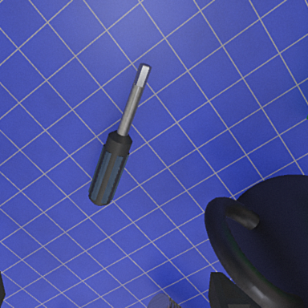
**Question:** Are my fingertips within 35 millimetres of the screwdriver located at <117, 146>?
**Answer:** No.

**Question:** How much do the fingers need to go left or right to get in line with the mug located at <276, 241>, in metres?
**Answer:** 0.076 metres right.

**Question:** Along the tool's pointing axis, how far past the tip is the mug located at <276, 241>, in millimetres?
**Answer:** ~50 millimetres.

